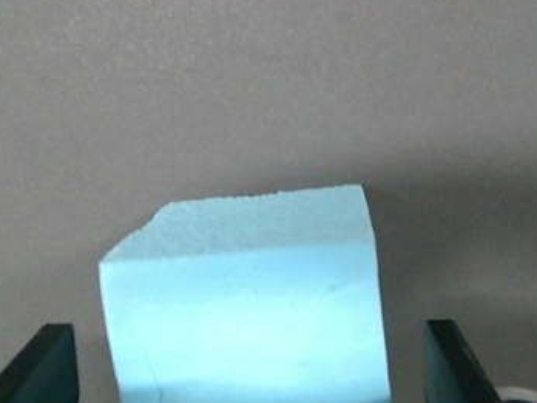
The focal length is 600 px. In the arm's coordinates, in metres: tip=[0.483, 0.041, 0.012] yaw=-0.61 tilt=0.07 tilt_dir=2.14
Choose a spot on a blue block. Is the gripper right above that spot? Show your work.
Blue block: at (247, 352)
Where the gripper would land: (252, 361)
Error right in the image: about 0.005 m
Error up in the image: about 0.021 m
Image right, in the arm's axes = (cos(yaw), sin(yaw)) = (cos(-0.61), sin(-0.61)) = (0.820, -0.573)
Image up, in the arm's axes = (-sin(yaw), cos(yaw)) = (0.573, 0.820)
Move = error right * image right + error up * image up = 0.005 * (0.820, -0.573) + 0.021 * (0.573, 0.820) = (0.016, 0.014) m
Target = tip + move = (0.483, 0.041) + (0.016, 0.014) = (0.499, 0.055) m
Length of the move = sqrt(0.016^2 + 0.014^2) = 0.021 m
Lined up (within 0.02 m)? 0.021 >= 0.02, so no
